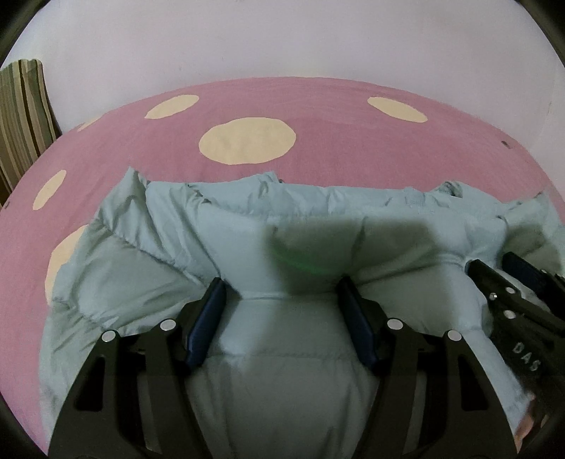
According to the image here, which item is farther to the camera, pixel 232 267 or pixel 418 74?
pixel 418 74

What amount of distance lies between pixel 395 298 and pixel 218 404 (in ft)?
0.333

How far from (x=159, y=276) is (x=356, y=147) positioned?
213 mm

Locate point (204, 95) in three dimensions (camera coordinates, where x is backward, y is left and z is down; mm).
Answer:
(-329, 142, -247)

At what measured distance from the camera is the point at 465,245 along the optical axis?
0.113 meters

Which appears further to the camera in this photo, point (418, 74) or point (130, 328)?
point (418, 74)

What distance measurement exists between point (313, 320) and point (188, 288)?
70 mm

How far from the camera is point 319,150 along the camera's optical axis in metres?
0.205

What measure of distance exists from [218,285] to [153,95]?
576 millimetres

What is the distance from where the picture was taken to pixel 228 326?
0.307ft

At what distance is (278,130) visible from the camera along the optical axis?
0.230m

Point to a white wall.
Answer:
[283,39]

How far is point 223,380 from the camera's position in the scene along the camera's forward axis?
71 millimetres

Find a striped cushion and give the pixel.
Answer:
(21,117)

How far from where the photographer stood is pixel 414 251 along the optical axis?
0.112 metres

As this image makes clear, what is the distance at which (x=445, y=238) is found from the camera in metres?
0.114

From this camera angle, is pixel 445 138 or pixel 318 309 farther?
pixel 445 138

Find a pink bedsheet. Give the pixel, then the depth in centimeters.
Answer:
(335, 141), 21.7 centimeters

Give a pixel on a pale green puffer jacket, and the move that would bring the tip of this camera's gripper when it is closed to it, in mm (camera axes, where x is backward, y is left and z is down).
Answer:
(290,233), offset (29, -4, -33)

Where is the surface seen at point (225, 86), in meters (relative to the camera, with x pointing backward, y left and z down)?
(-0.353, 0.111, -0.281)

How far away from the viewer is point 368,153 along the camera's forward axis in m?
0.205
